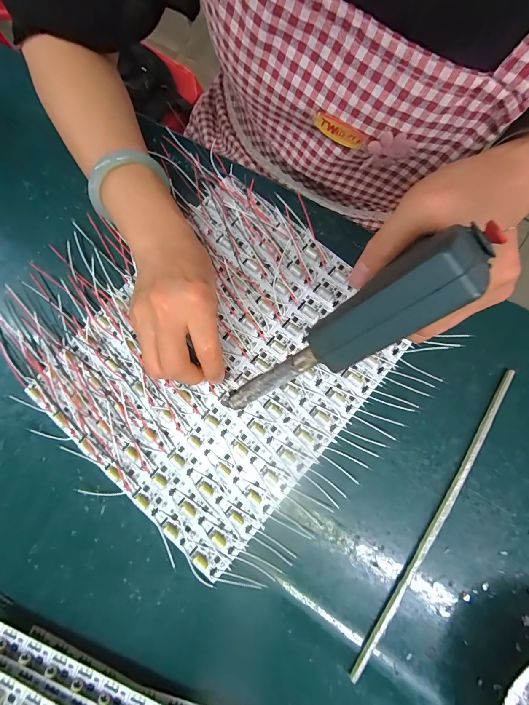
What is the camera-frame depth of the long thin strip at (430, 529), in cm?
26.2
